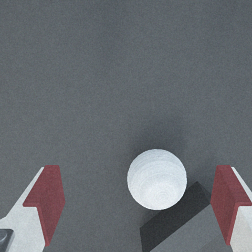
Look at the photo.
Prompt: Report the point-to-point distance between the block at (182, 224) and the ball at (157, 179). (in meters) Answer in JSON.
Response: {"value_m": 0.057}

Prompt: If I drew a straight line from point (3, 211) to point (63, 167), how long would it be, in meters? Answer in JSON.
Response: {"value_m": 0.066}

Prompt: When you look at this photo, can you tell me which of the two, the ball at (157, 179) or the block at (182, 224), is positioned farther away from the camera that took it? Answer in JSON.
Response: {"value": "block"}

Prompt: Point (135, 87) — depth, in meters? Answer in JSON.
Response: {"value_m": 0.175}

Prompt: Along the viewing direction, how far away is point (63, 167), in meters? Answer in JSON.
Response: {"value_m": 0.196}

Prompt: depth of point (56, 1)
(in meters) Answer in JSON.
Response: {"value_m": 0.153}

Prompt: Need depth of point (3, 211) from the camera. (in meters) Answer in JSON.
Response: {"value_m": 0.208}

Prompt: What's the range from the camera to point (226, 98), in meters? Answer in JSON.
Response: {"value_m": 0.182}

